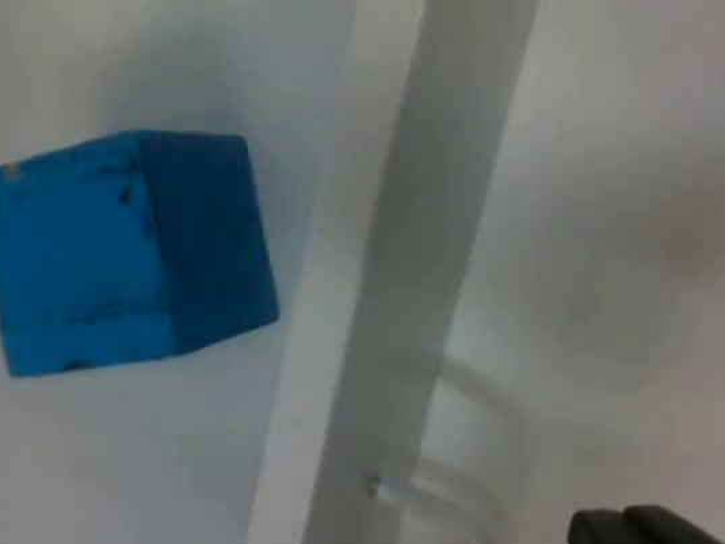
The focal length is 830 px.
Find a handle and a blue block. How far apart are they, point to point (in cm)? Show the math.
Handle: at (431, 508), depth ~ 21.5 cm
Blue block: at (123, 250), depth ~ 18.6 cm
Difference across the image ~ 9.7 cm
Depth difference = 21.5 - 18.6 = 2.9 cm
Distance = sqrt(difference across the image**2 + depth difference**2) = sqrt(9.7**2 + 2.9**2) = 10.1 cm
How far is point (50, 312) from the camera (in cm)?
19.8
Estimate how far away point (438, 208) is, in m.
0.180
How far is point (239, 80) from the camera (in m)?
0.232
